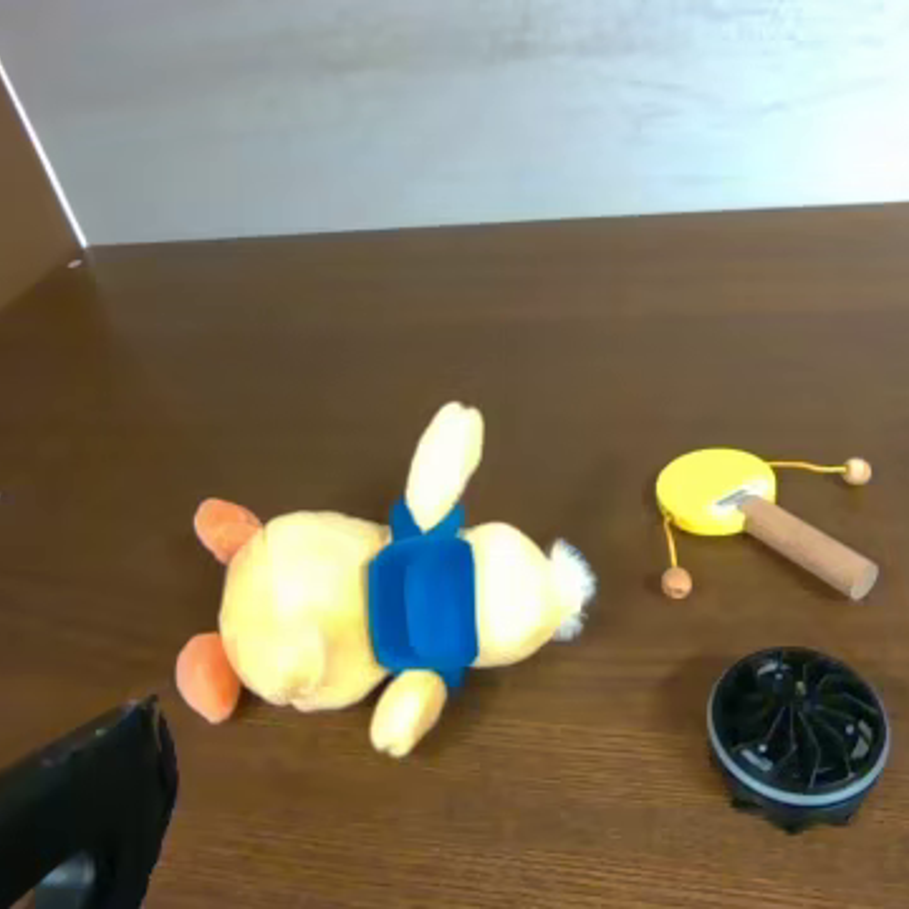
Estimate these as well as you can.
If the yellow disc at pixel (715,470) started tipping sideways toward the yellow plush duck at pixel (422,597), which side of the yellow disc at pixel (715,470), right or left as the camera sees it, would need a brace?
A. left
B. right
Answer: A
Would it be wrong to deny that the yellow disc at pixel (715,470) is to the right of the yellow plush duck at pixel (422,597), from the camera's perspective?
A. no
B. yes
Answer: B
